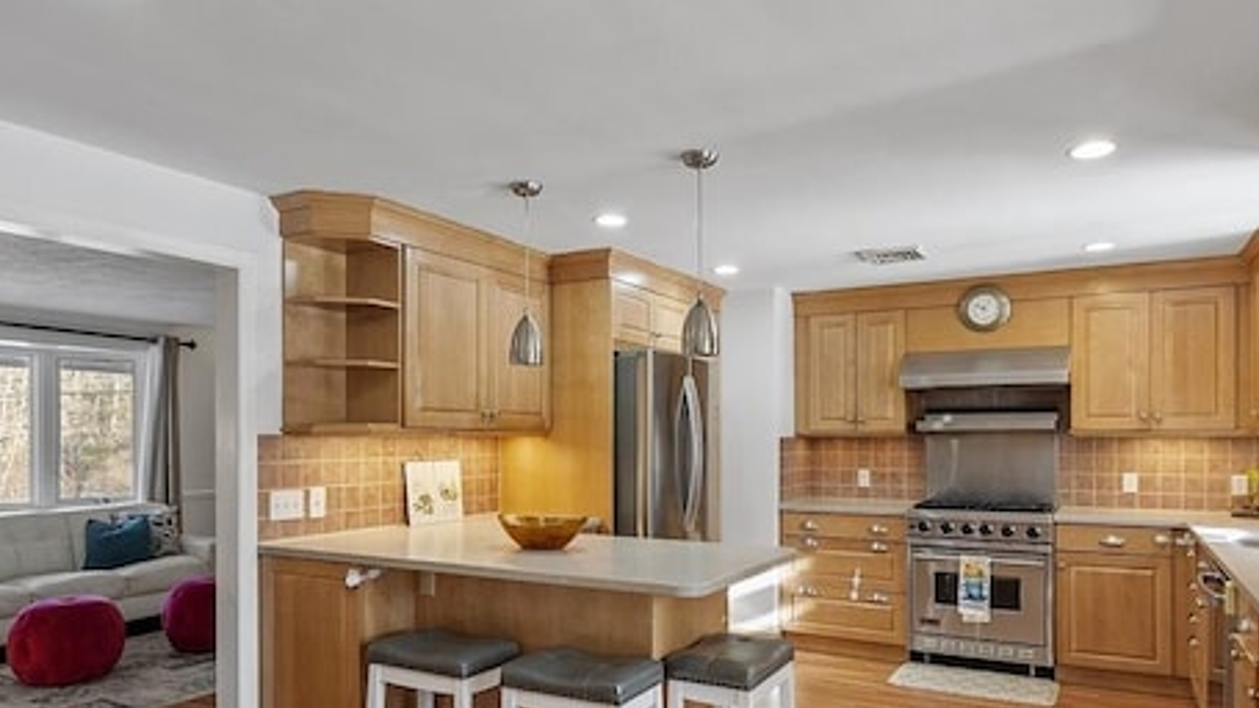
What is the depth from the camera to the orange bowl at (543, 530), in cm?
337.3
